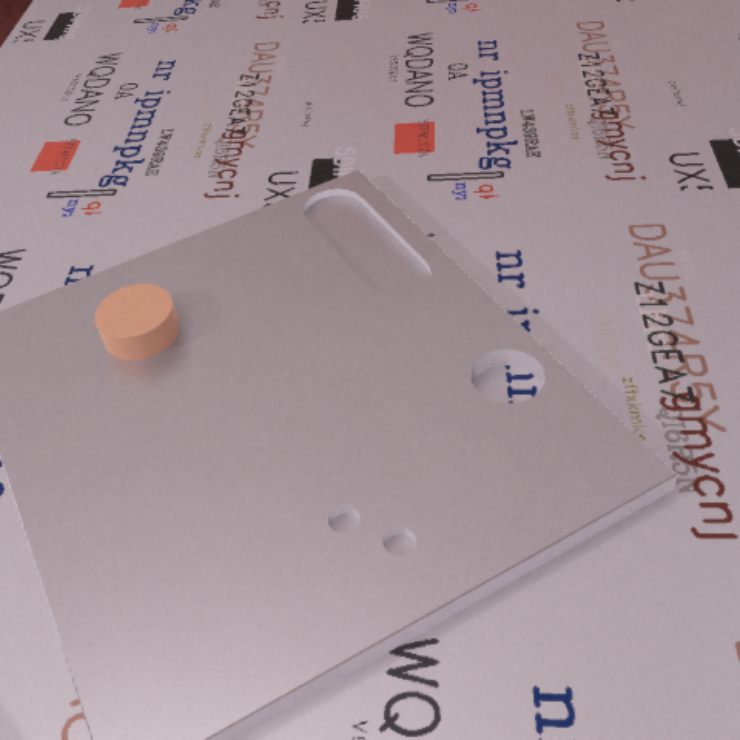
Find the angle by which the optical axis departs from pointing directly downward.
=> About 43 deg
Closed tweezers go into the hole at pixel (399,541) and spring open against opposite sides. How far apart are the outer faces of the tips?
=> About 0.4in
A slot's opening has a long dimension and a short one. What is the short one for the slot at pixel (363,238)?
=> About 1.0in
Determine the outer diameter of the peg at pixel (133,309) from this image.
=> About 1.1in
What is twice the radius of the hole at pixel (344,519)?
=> About 0.4in
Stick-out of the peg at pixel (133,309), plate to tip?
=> About 0.5in
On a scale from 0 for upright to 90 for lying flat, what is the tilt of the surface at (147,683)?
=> About 90 deg
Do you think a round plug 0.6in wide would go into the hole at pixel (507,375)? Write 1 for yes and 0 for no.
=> 1
